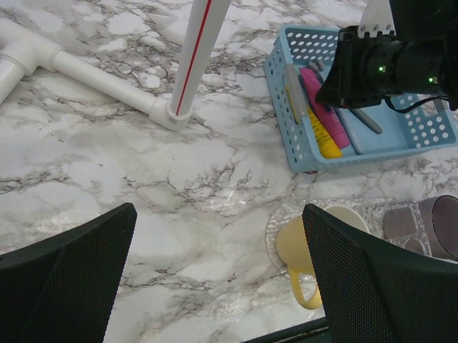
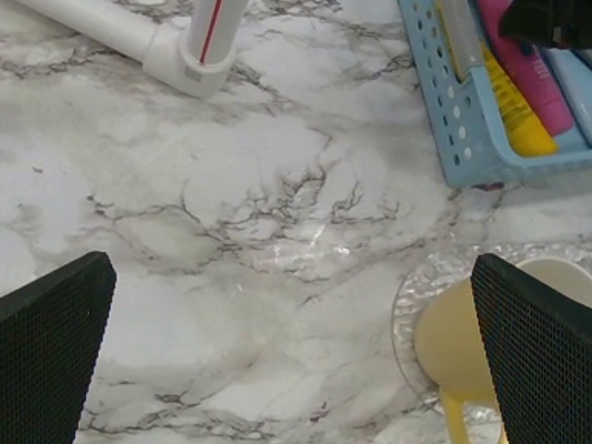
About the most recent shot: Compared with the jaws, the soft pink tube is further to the right in the image.
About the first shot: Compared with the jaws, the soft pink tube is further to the right in the image.
